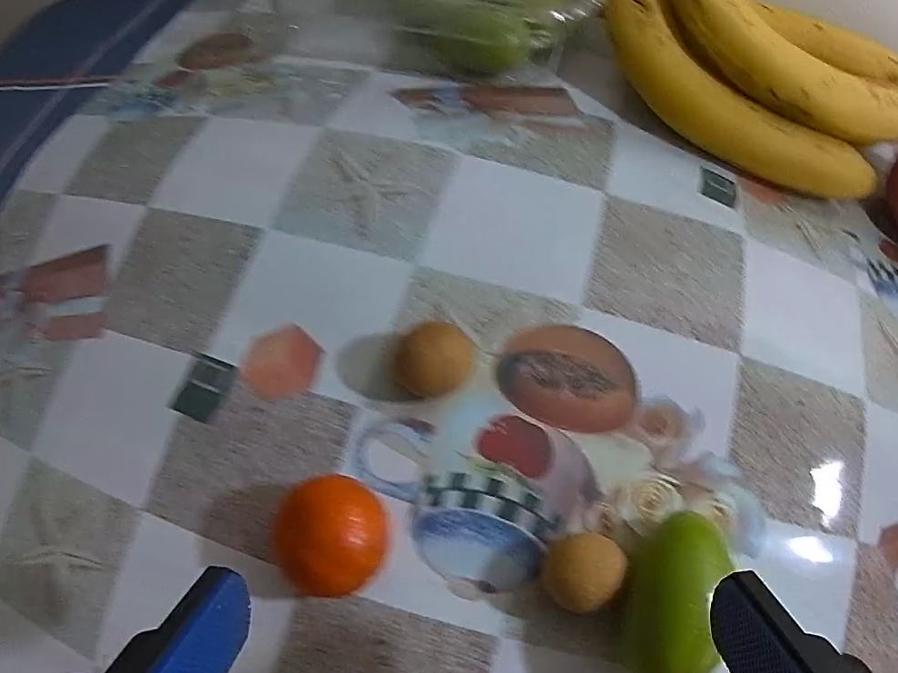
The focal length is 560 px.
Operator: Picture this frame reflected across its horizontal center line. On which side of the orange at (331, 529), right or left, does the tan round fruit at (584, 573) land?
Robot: right
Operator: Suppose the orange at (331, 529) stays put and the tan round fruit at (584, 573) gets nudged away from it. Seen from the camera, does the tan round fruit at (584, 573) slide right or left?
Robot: right
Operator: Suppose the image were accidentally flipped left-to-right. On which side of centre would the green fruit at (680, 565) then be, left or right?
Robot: left
